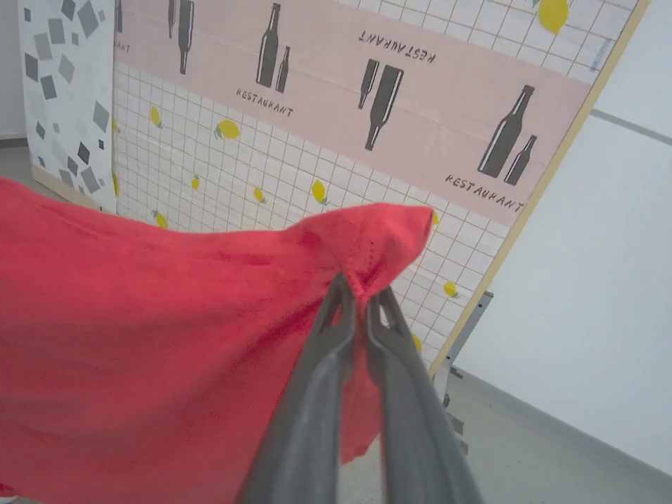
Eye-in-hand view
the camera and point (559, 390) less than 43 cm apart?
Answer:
No
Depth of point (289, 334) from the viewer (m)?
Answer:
Approx. 0.113 m
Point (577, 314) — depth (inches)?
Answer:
Approx. 36.0 in
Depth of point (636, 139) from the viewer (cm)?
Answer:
Approx. 73.3 cm
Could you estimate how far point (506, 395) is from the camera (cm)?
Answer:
Approx. 108.4 cm
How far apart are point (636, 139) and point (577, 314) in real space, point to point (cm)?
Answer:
Approx. 46.2 cm
